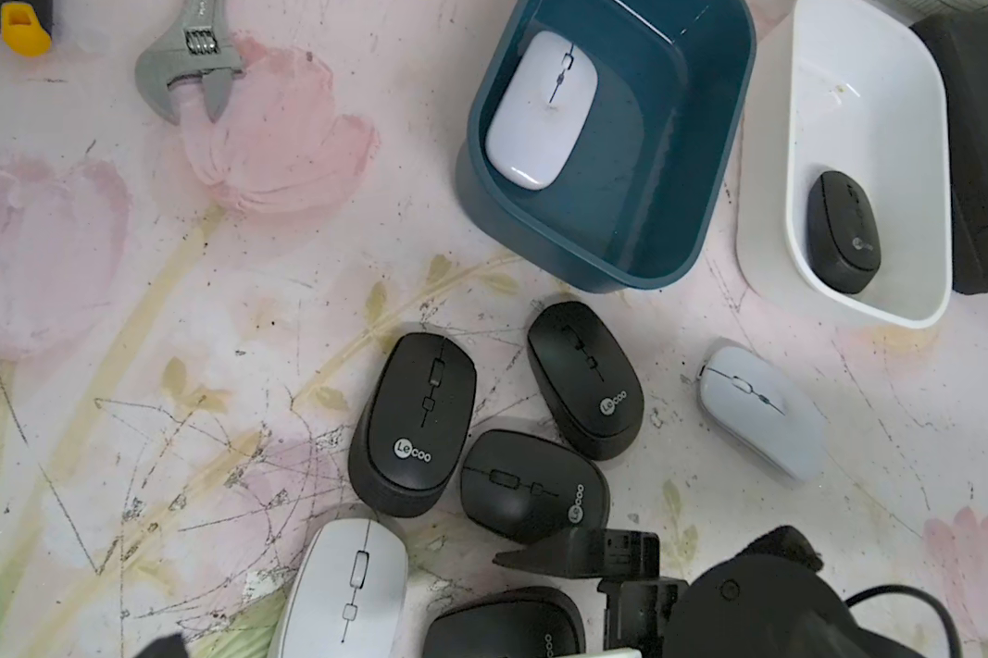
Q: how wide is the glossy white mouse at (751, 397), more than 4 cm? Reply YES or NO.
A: YES.
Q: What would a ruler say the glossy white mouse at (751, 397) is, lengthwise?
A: 10.9 cm.
